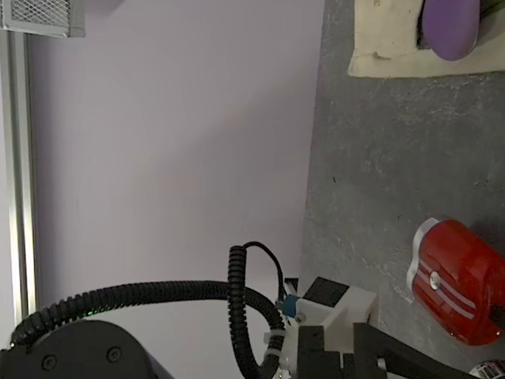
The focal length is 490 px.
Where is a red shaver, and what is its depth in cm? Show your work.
Position in the image: (462, 281)
Edges: (414, 238), (493, 311)
Apparent span = √((493 - 414)² + (311 - 238)²) = 108 px
Physical span ≈ 6.1 cm
Depth = focal length × physical span / apparent span = 490 × 6.1 / 108 = 27.7 cm
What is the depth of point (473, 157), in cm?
31.1
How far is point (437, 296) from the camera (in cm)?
28.8
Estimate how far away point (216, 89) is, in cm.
65.5
